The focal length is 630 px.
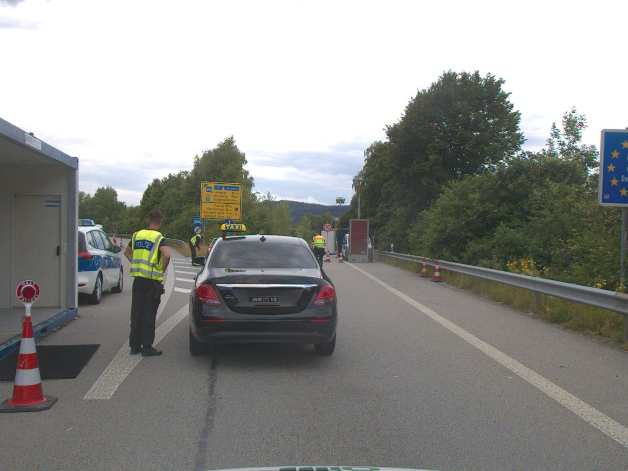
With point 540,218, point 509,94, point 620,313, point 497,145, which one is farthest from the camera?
point 509,94

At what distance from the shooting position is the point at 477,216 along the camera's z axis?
935 inches

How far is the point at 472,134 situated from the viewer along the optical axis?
39.9 m

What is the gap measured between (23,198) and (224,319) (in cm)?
645

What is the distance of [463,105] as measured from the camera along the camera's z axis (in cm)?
4063

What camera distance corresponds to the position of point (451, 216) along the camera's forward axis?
24.8 metres

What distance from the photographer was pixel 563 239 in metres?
19.5

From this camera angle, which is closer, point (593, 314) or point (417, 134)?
point (593, 314)

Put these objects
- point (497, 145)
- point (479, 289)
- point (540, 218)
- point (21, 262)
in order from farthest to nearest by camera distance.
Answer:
point (497, 145), point (540, 218), point (479, 289), point (21, 262)

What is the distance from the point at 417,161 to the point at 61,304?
32.6 meters

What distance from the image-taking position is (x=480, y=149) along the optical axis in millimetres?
40181

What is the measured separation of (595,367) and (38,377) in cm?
619

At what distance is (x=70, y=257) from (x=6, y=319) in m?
1.56

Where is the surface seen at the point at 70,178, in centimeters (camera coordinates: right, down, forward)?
(-446, -99, 1151)

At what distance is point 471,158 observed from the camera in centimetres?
4054

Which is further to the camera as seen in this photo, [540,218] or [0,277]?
[540,218]

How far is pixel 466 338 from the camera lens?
9.68 metres

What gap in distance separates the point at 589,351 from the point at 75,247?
339 inches

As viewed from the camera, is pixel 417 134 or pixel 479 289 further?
pixel 417 134

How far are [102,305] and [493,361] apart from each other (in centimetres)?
857

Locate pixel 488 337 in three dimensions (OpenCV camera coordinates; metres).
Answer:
(2.68, 1.49, 9.82)

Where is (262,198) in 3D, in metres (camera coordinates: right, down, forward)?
(-5.23, -3.59, 63.94)

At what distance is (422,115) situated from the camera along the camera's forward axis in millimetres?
41479
